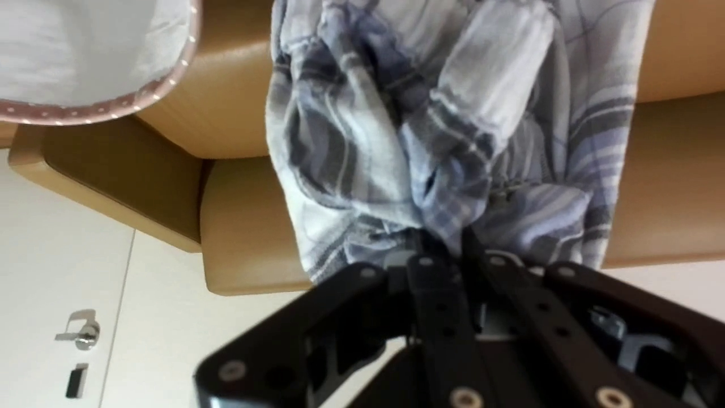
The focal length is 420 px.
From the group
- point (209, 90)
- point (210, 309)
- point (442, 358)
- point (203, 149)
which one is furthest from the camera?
point (210, 309)

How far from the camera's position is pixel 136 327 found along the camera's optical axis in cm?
156.0

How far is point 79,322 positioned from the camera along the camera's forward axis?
5.326 ft

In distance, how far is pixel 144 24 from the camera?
15.62 inches

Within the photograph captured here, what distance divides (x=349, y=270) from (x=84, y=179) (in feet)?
3.620

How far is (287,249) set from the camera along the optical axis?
1326mm

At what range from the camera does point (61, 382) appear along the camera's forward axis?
5.049ft

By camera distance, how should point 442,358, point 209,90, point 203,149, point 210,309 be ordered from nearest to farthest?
point 442,358, point 209,90, point 203,149, point 210,309

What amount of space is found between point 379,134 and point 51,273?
210.3cm

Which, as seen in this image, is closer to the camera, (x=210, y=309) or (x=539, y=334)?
(x=539, y=334)

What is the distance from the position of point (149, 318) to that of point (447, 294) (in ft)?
5.670

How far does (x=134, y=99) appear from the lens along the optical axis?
1.160 feet

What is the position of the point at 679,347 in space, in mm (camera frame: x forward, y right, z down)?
(96, 72, 33)

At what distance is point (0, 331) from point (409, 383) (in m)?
2.237

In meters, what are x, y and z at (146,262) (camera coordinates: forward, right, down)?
(1.669, -0.875, 0.229)

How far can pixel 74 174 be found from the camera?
0.970 metres

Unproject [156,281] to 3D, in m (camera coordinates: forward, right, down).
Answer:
(1.621, -0.814, 0.300)

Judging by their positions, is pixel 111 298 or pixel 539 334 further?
pixel 111 298

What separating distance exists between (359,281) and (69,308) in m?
1.982

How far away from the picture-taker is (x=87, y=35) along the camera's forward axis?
0.404 meters

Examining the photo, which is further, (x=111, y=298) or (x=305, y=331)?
(x=111, y=298)

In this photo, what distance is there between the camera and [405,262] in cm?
13.3

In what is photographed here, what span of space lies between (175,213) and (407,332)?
133.4 cm
